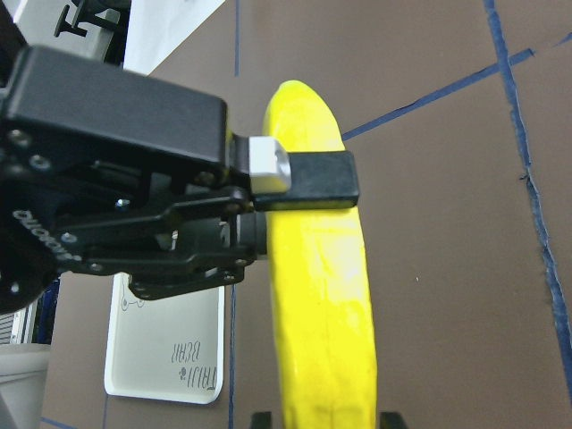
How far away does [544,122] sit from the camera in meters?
0.343

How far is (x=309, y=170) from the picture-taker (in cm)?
15.2

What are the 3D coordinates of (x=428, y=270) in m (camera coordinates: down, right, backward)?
(0.054, 0.133, -0.389)

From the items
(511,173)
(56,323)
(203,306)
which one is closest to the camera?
(511,173)

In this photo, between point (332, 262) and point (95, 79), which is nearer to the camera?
point (95, 79)

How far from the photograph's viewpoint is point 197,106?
131 millimetres

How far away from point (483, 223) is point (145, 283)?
0.293 metres

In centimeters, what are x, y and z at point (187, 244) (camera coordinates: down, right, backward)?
(1.3, -4.1, -17.0)

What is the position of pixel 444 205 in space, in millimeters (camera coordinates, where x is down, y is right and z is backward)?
(-8, 149, -391)

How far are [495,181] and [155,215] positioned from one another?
0.319 metres

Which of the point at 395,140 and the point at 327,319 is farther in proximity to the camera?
the point at 395,140

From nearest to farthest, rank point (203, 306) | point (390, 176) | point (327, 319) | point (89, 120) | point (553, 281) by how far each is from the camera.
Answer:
point (89, 120) < point (327, 319) < point (553, 281) < point (390, 176) < point (203, 306)

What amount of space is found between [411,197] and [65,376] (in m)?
0.961

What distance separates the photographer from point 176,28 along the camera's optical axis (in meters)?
1.184

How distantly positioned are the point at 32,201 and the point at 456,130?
1.207ft

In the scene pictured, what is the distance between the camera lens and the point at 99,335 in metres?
0.894

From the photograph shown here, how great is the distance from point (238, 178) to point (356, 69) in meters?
0.418

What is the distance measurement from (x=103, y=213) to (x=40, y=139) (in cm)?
3.7

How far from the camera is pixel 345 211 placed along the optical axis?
0.497ft

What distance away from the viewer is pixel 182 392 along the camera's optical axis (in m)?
0.629

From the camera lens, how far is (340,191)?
148 millimetres

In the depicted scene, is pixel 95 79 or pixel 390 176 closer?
pixel 95 79

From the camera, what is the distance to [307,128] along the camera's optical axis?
16.8 cm
